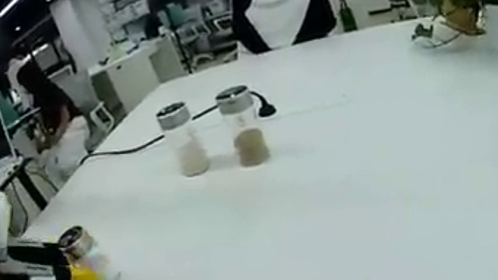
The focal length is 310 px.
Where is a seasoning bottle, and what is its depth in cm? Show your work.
Position in the image: (173, 118)
Edges: (169, 106), (198, 175)
Size in pixels = √((198 - 169)² + (175 - 106)²) = 75 px
True size ≈ 13.0 cm
Distance from the camera = focal length · true size / size in pixels = 310 · 13.0 / 75 = 53.7 cm
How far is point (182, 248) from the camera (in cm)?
39.3
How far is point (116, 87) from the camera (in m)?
3.411
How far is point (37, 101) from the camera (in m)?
1.921
